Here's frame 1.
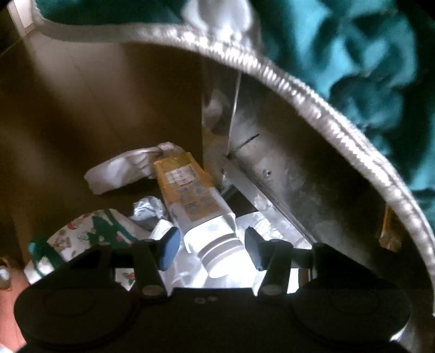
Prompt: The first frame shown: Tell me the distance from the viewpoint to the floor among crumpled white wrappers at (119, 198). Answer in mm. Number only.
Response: 251

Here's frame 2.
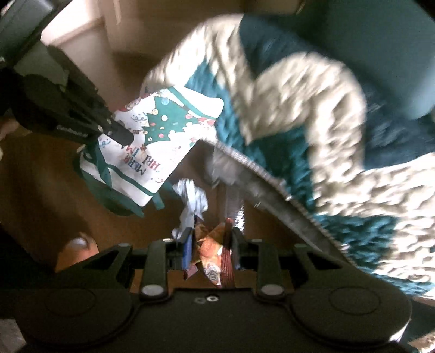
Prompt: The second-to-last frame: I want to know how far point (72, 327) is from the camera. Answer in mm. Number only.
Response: 32

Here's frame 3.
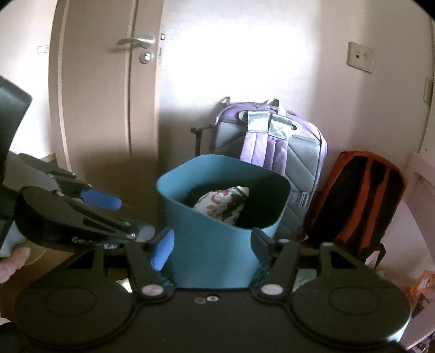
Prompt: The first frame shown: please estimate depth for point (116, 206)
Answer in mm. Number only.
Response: 247

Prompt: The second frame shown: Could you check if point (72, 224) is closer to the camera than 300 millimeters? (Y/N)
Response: N

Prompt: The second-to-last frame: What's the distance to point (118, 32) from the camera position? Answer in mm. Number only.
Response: 763

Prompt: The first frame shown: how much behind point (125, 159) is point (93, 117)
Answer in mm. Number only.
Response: 64

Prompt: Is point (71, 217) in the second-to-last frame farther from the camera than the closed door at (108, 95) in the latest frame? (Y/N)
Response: N

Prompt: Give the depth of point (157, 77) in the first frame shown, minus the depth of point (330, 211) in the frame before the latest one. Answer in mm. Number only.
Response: 122

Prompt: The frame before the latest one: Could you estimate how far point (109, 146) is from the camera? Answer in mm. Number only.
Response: 232

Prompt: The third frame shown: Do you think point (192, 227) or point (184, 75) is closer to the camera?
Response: point (192, 227)

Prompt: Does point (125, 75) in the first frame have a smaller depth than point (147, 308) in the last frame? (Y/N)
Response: N

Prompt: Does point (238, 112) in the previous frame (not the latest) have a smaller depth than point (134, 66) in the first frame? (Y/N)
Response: Y

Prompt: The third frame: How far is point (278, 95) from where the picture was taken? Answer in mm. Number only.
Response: 595

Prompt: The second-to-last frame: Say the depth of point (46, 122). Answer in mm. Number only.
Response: 113

